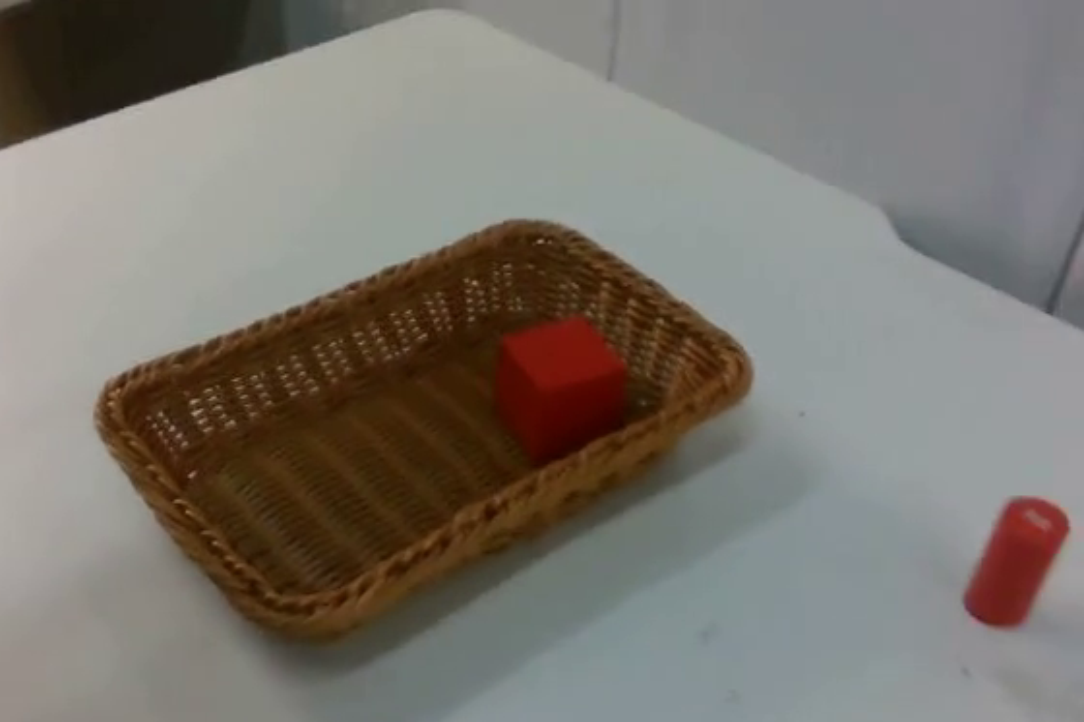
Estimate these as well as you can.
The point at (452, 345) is 0.019 m above the work surface.
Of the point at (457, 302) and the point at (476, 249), the point at (476, 249) is higher.
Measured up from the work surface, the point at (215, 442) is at 0.023 m.
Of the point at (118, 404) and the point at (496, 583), the point at (496, 583) is lower.
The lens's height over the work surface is 0.425 m.
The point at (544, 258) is 0.053 m above the work surface.
